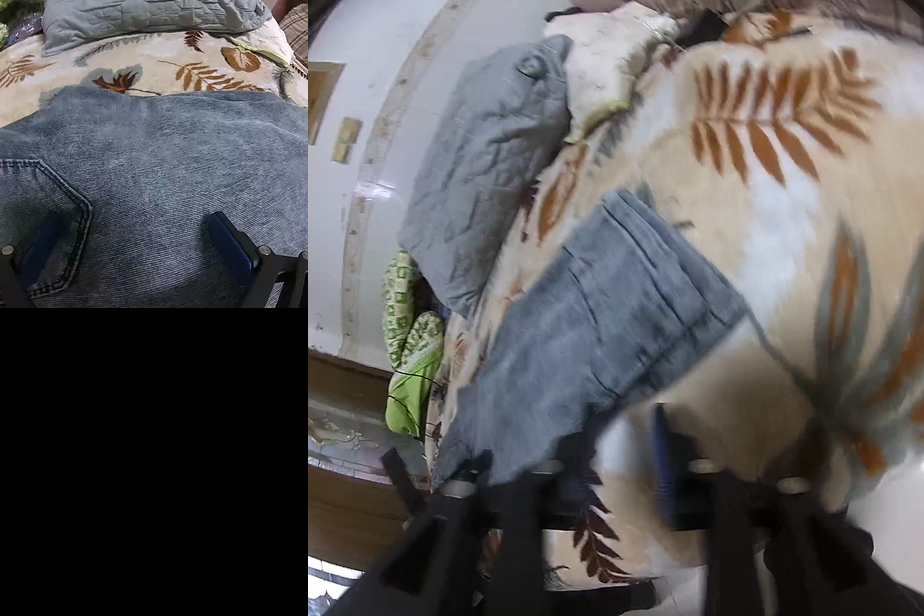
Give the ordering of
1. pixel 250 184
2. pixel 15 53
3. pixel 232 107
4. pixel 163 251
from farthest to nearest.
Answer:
pixel 15 53 > pixel 232 107 > pixel 250 184 > pixel 163 251

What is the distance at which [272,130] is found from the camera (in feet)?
0.514

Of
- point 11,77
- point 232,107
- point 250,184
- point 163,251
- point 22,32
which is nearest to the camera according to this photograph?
point 163,251

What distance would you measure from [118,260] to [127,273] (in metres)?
0.010

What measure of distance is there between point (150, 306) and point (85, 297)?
41mm

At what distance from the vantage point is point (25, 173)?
10.2cm

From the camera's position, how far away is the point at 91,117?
0.138m

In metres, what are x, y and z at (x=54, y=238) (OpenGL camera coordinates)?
(-0.060, -0.051, -0.086)

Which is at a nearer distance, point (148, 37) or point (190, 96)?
point (190, 96)

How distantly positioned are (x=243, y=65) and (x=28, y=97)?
1.300ft

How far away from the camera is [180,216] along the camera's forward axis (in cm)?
10.4

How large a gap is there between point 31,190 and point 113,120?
8.4 centimetres

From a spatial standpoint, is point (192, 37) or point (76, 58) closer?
point (76, 58)

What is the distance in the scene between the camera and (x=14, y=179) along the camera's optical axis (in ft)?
0.320

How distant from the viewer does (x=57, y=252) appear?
9.1 centimetres

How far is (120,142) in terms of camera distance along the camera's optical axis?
0.427 ft

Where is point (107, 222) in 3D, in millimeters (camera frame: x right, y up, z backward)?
(-27, -41, -97)

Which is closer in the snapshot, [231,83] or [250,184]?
[250,184]

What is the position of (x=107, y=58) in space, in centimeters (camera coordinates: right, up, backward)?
(-7.5, 16.8, -26.9)

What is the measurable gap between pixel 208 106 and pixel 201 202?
0.319 ft

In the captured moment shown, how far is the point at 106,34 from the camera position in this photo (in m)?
0.326

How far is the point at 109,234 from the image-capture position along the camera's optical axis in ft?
0.307

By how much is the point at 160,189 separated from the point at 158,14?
0.394 m
